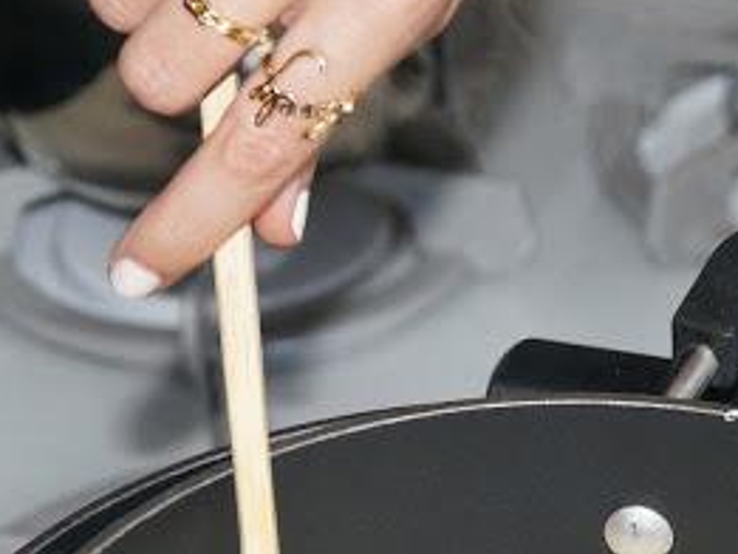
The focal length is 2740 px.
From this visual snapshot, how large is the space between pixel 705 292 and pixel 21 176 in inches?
18.0

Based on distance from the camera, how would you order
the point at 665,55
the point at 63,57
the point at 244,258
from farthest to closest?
the point at 665,55
the point at 63,57
the point at 244,258

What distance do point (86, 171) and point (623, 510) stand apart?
0.38 m

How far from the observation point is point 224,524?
2.08 ft

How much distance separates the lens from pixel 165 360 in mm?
1019

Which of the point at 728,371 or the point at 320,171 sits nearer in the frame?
the point at 728,371

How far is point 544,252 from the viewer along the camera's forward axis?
107 cm

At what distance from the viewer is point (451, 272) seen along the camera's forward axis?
105 centimetres

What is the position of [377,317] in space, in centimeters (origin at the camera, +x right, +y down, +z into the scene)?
(0, 2, 102)

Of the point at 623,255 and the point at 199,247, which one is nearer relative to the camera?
the point at 199,247

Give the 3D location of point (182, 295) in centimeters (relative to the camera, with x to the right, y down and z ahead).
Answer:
(-7, 1, 102)

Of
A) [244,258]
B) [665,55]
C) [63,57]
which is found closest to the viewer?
[244,258]

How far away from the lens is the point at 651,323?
103cm

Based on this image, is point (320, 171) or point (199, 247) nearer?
point (199, 247)

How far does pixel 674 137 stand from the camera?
1.12 metres

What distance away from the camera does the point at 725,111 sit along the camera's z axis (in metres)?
1.13

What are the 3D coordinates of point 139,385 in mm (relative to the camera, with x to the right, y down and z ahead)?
(-85, 40, 1016)

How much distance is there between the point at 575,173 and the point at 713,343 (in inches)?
17.0

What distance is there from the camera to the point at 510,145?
1.14 meters

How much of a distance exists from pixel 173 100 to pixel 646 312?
431 millimetres

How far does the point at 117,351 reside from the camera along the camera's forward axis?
102 cm

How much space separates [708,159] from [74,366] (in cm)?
26

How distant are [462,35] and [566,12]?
6cm
